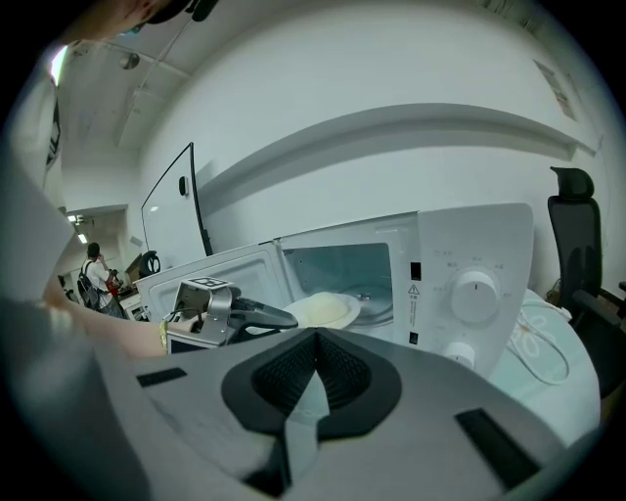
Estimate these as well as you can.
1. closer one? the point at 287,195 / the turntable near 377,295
For the point at 287,195 versus the turntable near 377,295, closer to the camera is the turntable near 377,295.
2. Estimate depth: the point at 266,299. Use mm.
The depth of the point at 266,299 is 374 mm.
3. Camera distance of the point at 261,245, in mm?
The range from the camera to the point at 261,245 is 357 mm.
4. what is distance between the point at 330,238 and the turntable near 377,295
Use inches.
A straight line from the point at 330,238 to the turntable near 377,295 would be 9.5 in long.
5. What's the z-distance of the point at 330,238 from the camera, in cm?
From the lens, the point at 330,238 is about 24.4 cm away.
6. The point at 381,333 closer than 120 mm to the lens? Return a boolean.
false
